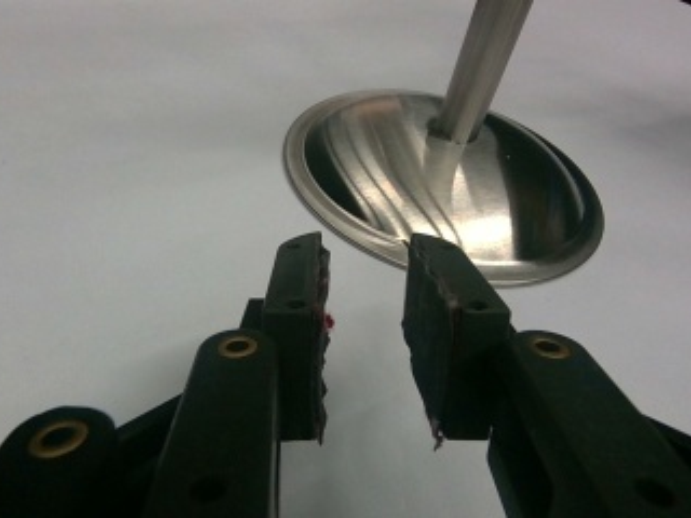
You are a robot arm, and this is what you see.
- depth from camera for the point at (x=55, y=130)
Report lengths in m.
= 0.196
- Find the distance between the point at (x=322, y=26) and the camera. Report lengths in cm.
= 33.1
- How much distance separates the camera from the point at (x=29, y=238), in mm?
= 152
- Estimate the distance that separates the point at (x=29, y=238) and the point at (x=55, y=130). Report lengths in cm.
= 6.9
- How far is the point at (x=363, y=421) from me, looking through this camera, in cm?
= 12.7
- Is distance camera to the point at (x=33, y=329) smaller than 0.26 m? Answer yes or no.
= yes
